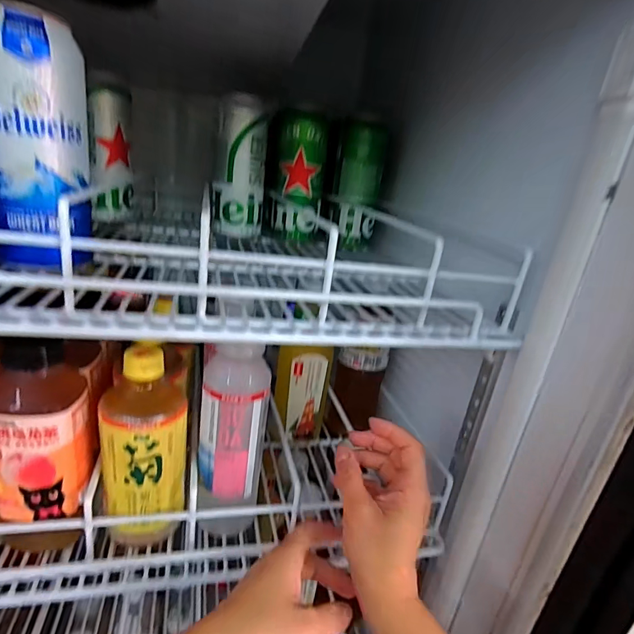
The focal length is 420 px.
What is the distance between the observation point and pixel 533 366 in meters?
0.330

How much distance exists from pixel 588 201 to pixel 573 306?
72mm

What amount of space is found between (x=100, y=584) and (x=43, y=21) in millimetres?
401

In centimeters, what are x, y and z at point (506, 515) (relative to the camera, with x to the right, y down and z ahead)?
(16.2, 17.0, 35.6)

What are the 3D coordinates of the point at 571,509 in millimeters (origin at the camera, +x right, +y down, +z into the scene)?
(191, 145, 314)

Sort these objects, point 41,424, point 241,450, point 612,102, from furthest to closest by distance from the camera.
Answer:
point 241,450
point 41,424
point 612,102

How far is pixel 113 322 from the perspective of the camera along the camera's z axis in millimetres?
250

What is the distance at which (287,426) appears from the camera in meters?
0.509

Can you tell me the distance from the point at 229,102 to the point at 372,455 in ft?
1.361

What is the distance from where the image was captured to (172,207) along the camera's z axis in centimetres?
70.9

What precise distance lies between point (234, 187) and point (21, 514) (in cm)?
39.4

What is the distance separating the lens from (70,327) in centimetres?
23.9

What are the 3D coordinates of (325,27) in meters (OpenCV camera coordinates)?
(0.009, -0.329, 0.485)

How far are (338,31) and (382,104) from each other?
94 millimetres

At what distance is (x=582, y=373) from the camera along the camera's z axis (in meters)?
0.296

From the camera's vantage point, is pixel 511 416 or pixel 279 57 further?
pixel 279 57

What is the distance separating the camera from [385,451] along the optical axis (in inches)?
14.12

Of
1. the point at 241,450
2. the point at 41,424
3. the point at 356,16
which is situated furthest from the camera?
the point at 356,16

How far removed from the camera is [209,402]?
0.339 meters

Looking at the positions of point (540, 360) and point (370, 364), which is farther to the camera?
point (370, 364)

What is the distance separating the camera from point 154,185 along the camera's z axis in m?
0.683

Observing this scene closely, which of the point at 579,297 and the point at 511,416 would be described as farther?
the point at 511,416

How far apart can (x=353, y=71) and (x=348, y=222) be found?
177 mm
